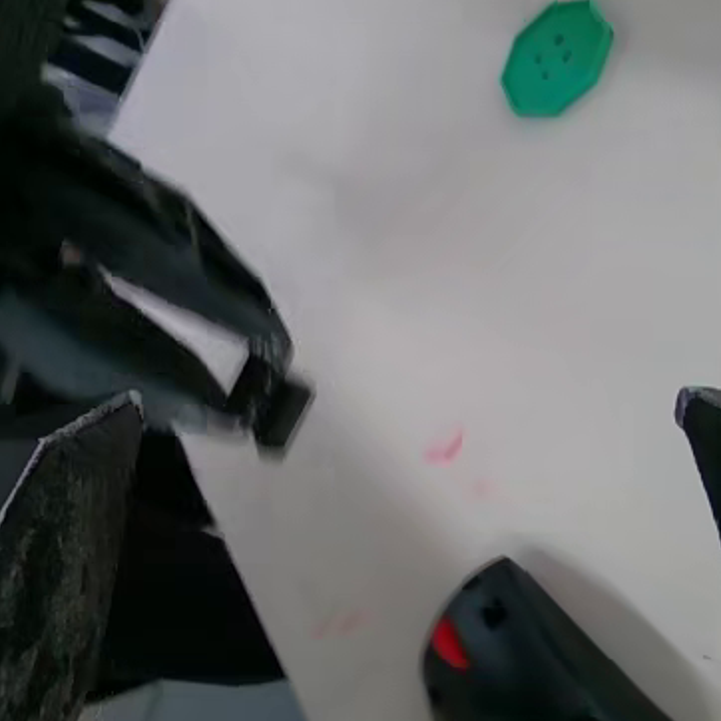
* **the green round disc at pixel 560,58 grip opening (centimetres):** 4.4
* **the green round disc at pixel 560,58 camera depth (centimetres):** 28.7
